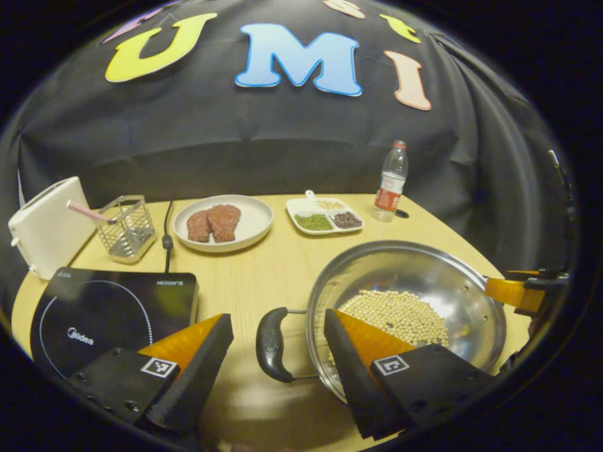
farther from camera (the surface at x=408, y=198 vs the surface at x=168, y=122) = the surface at x=408, y=198
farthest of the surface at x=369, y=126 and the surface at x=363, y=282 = the surface at x=369, y=126
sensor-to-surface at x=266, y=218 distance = 0.418 metres
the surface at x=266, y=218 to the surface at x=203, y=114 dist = 0.351 metres
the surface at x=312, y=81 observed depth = 0.409 metres
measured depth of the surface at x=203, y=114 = 0.392 metres
